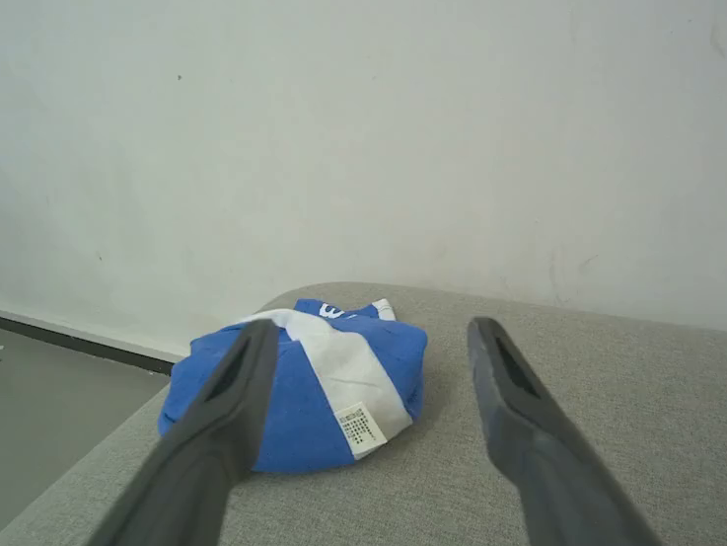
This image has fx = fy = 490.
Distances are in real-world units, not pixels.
How distant is pixel (328,42) from pixel (216,126)?

~0.207 meters

i need the depth for pixel (300,58)

~0.554 meters

How far back from the lens is pixel (19,163)?

~0.865 meters

How far off is pixel (328,42) from whoever took this picture?

~0.531 meters

Of pixel (359,168) and pixel (634,101), which lies nearer to the camera?

pixel (634,101)

Between pixel (216,126) and pixel (562,364), which is at greater depth?

pixel (216,126)

